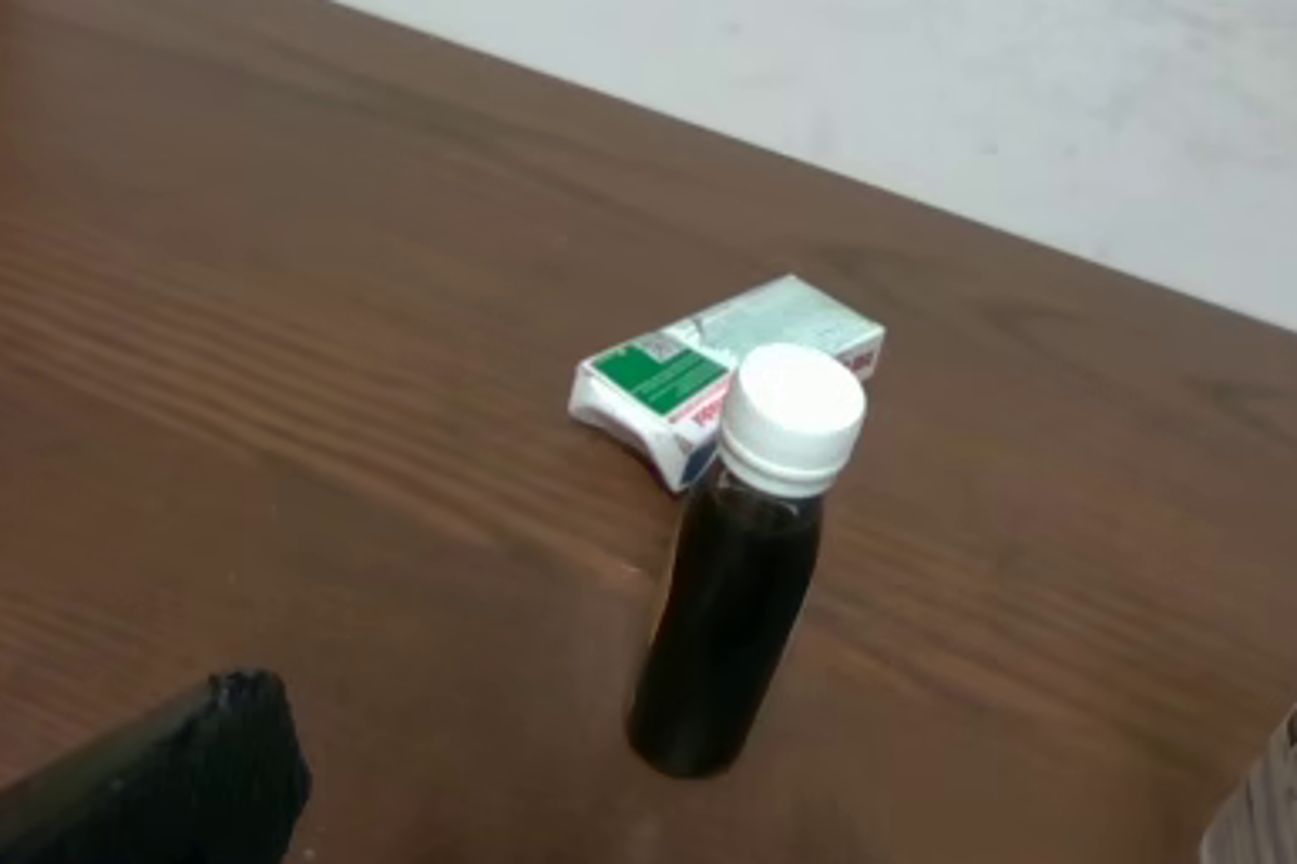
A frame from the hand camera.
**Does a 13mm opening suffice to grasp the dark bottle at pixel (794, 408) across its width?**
no

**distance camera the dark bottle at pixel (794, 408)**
230mm

